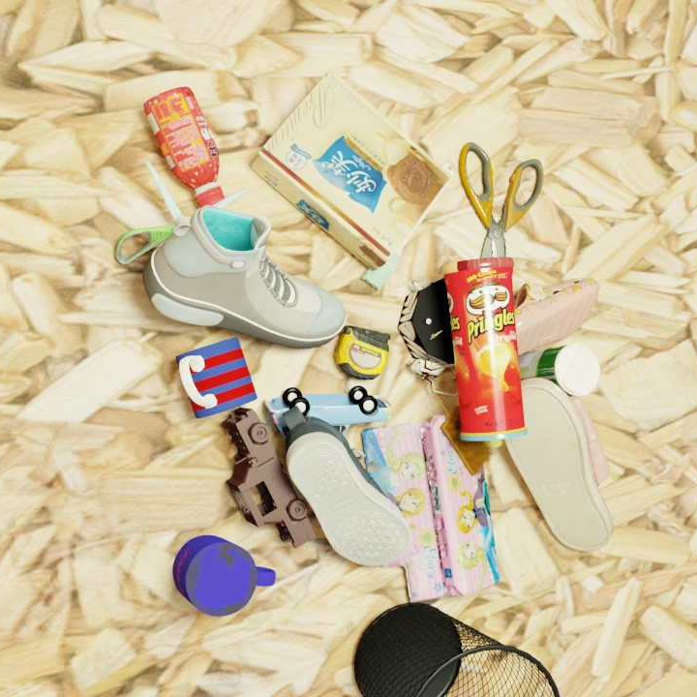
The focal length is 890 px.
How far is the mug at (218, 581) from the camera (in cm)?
100.5
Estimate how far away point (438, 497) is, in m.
1.091
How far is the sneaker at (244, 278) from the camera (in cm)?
99.7
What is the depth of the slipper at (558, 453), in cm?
115.8
